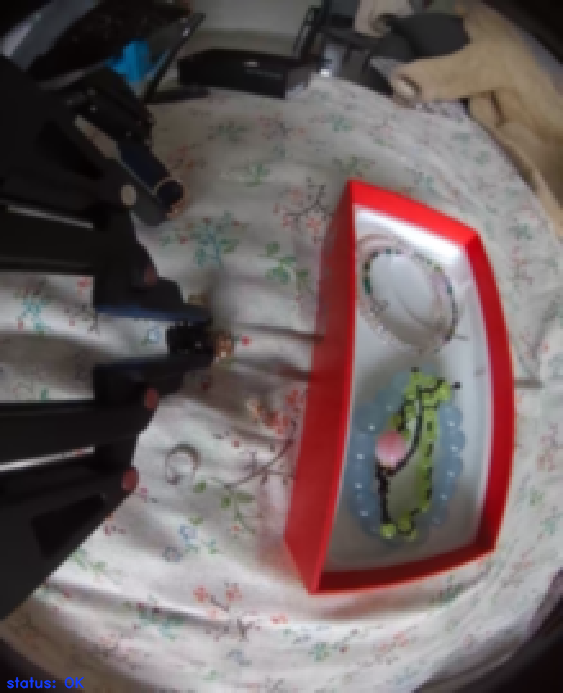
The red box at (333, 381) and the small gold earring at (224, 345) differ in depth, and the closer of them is the red box.
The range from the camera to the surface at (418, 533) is 0.073m.
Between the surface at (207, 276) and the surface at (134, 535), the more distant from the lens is the surface at (207, 276).
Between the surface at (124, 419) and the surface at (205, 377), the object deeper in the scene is the surface at (205, 377).
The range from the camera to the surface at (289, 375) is 0.137m.
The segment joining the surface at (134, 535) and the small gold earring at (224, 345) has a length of 0.114m.
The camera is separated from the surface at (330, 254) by 0.136m.
